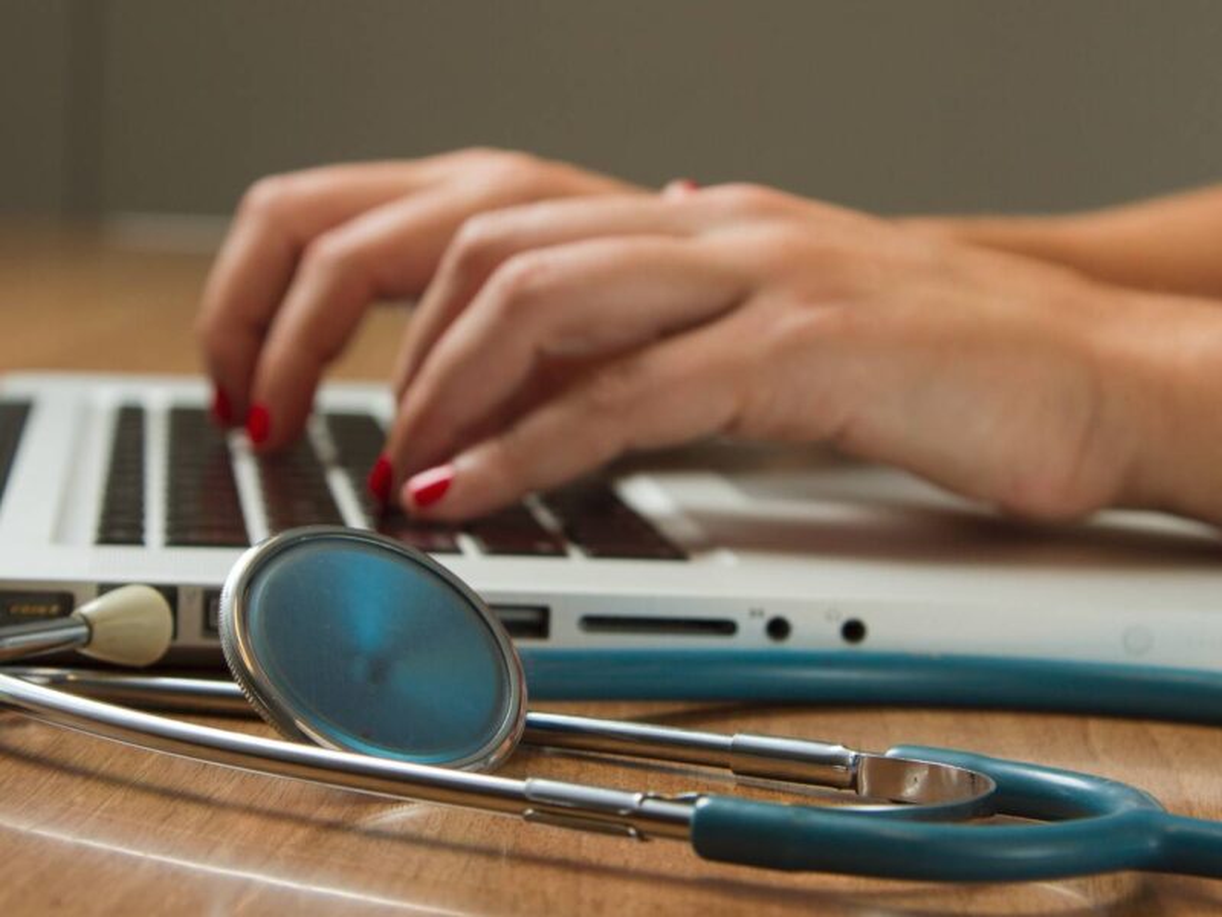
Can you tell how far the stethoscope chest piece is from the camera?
Around 37 cm
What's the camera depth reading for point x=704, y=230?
Around 54 cm
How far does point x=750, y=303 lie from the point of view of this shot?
Around 52 cm
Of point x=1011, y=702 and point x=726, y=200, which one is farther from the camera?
Point x=726, y=200
